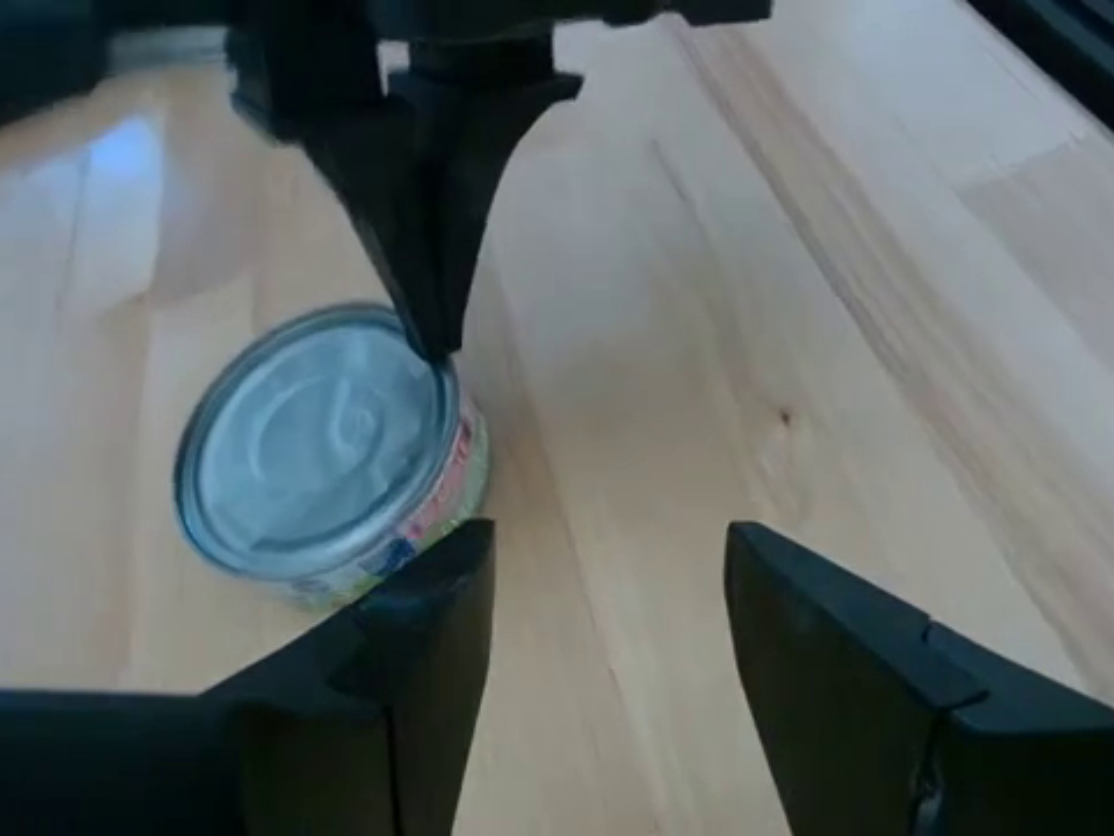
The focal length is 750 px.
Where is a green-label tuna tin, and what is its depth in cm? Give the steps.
Position in the image: (333, 463)
Edges: (195, 549), (450, 366)
Size in pixels = sqrt((450 - 195)**2 + (549 - 366)**2) = 314 px
Physical size ~ 8.1 cm
Distance = focal length * physical size / size in pixels = 750 * 8.1 / 314 = 19.3 cm
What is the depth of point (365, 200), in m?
0.17
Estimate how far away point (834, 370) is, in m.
0.20
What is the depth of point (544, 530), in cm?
20.5
